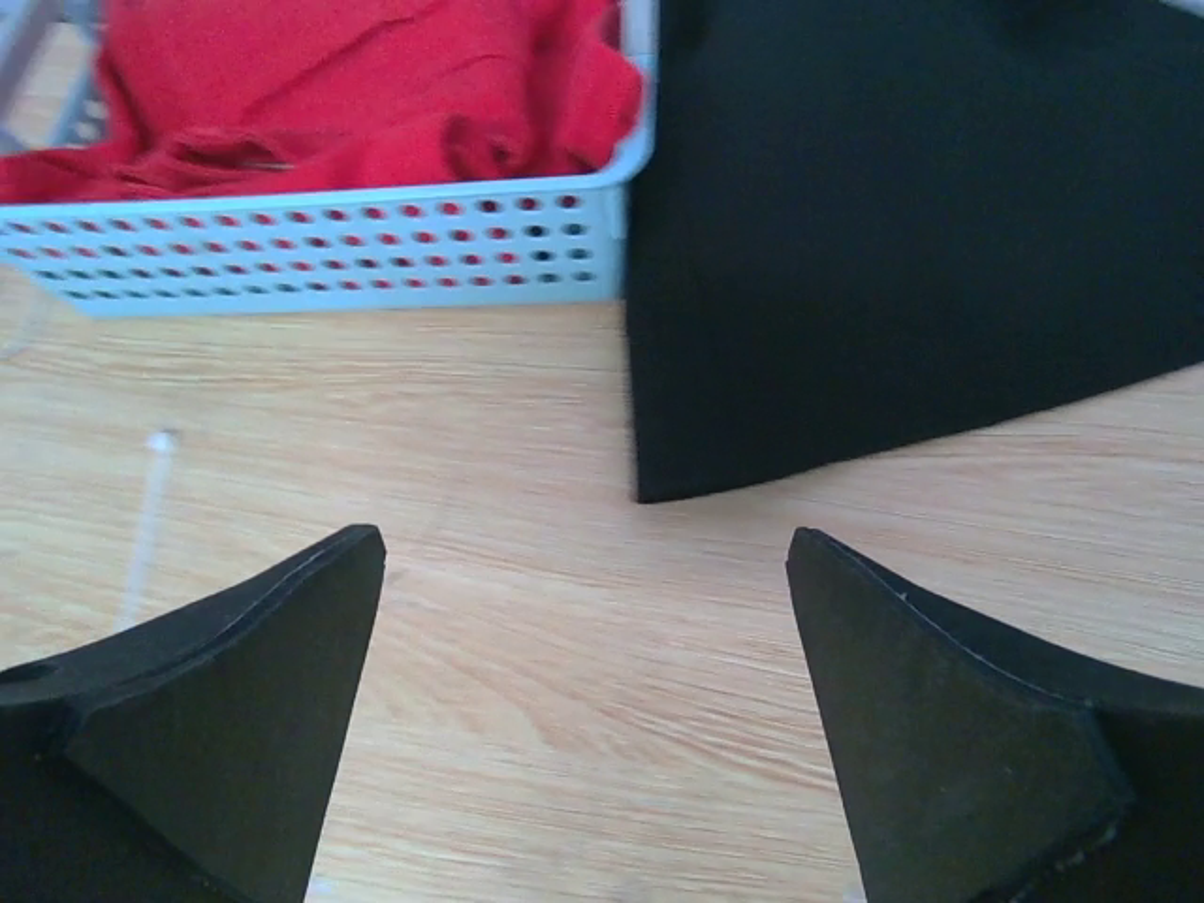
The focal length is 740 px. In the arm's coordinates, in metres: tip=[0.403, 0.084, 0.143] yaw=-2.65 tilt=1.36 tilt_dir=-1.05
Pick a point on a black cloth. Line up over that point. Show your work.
Black cloth: pixel (917, 215)
Going straight down, the gripper lands at: (645, 673)
Gap right in the picture ≈ 0.118 m
Gap up in the picture ≈ 0.173 m
Picture right, in the arm's axes = (cos(yaw), sin(yaw)) = (cos(-2.65), sin(-2.65)) = (-0.882, -0.472)
Picture up, in the arm's axes = (-sin(yaw), cos(yaw)) = (0.472, -0.882)
Move = gap right × picture right + gap up × picture up = 0.118 × (-0.882, -0.472) + 0.173 × (0.472, -0.882) = (-0.022, -0.208) m
Goal = tip + move = (0.403, 0.084) + (-0.022, -0.208) = (0.381, -0.124) m
Length of the move = √((-0.022)² + (-0.208)²) = 0.209 m
Lined up already (within 0.02 m)? 0.209 ≥ 0.02, so no
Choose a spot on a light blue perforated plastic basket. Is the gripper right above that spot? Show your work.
Light blue perforated plastic basket: pixel (523, 239)
Going straight down, the gripper lands at: (645, 673)
Gap right in the picture ≈ -0.038 m
Gap up in the picture ≈ 0.155 m
Picture right, in the arm's axes = (cos(yaw), sin(yaw)) = (cos(-2.65), sin(-2.65)) = (-0.882, -0.472)
Picture up, in the arm's axes = (-sin(yaw), cos(yaw)) = (0.472, -0.882)
Move = gap right × picture right + gap up × picture up = -0.038 × (-0.882, -0.472) + 0.155 × (0.472, -0.882) = (0.107, -0.119) m
Goal = tip + move = (0.403, 0.084) + (0.107, -0.119) = (0.510, -0.035) m
Length of the move = √(0.107² + (-0.119)²) = 0.160 m
Lined up (within 0.02 m)? 0.160 ≥ 0.02, so no
